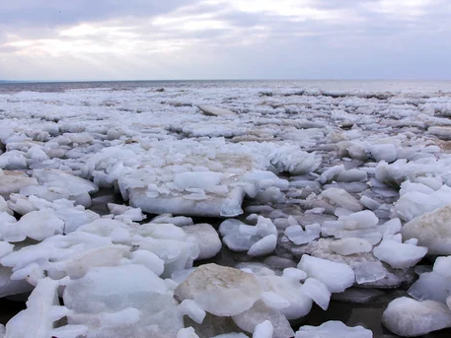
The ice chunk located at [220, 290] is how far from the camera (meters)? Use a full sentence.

The depth of the ice chunk located at [220, 290] is 2.24 m.

